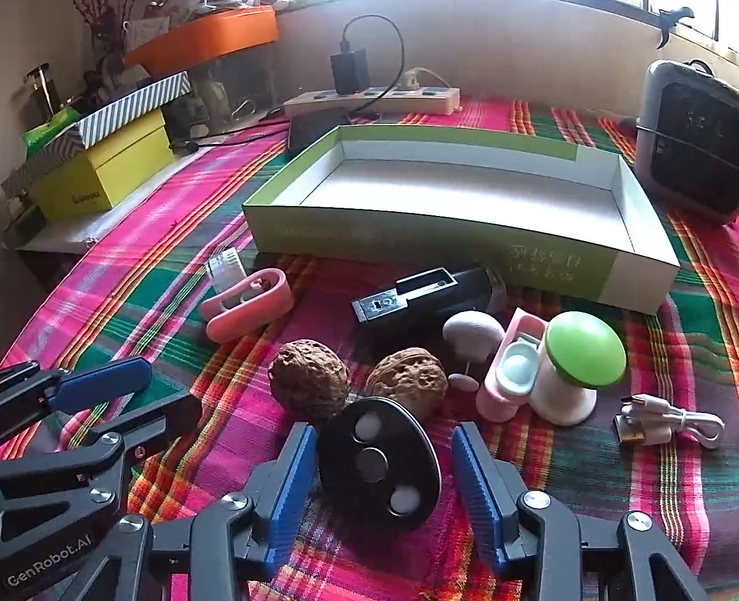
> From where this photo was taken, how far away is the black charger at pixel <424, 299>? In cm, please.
14.6
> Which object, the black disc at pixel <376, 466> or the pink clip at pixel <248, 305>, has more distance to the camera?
pink clip
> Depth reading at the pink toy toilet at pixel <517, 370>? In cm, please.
11.5
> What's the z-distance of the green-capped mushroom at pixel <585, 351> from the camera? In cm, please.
10.7
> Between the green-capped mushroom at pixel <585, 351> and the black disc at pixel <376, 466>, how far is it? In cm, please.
8.0
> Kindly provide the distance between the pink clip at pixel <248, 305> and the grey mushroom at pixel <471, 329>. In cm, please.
10.3
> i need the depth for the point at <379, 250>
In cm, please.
19.0
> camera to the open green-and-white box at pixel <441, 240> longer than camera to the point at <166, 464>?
yes
